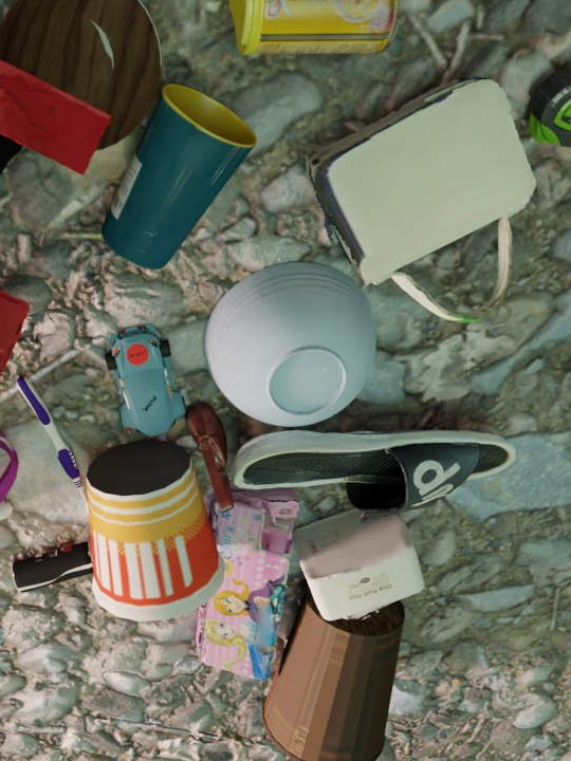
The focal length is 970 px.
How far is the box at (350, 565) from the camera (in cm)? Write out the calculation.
Edges: (306, 582), (411, 542)
Actual size across the line of sight ≈ 11.0 cm
Apparent size = sqrt((411 - 306)^2 + (582 - 542)^2) = 112 px
Distance from the camera = focal length * actual size / apparent size = 970 * 11.0 / 112 = 95.3 cm
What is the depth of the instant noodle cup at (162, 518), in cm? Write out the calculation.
Edges: (153, 439), (153, 621)
Actual size across the line of sight ≈ 16.5 cm
Apparent size = 621 - 439 = 182 px
Distance from the camera = focal length * actual size / apparent size = 970 * 16.5 / 182 = 87.9 cm
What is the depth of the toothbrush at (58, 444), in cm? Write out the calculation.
Edges: (19, 377), (85, 498)
Actual size across the line of sight ≈ 12.7 cm
Apparent size = sqrt((85 - 19)^2 + (498 - 377)^2) = 138 px
Distance from the camera = focal length * actual size / apparent size = 970 * 12.7 / 138 = 89.3 cm
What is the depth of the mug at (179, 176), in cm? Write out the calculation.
Edges: (217, 100), (135, 264)
Actual size across the line of sight ≈ 13.7 cm
Apparent size = sqrt((217 - 135)^2 + (264 - 100)^2) = 183 px
Distance from the camera = focal length * actual size / apparent size = 970 * 13.7 / 183 = 72.6 cm
